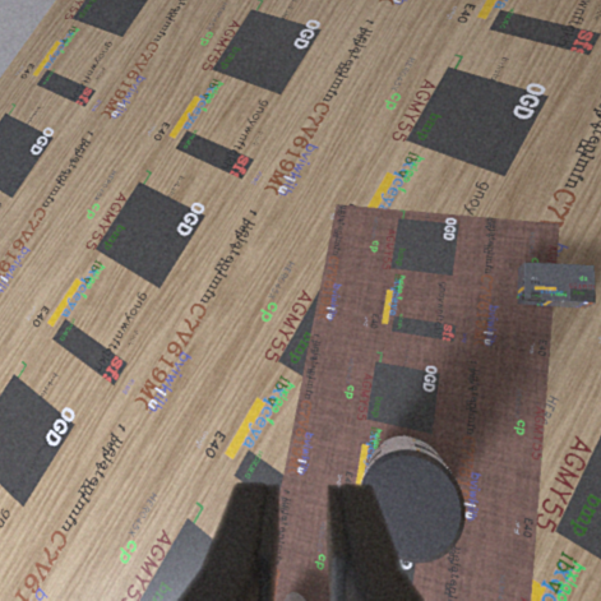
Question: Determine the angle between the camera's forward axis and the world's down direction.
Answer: 18°

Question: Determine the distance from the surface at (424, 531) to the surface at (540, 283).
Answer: 0.246m

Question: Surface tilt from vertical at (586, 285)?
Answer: 90°

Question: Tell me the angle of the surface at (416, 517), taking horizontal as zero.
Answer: 0°

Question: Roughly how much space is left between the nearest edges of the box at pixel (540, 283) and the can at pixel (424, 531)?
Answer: 0.165m

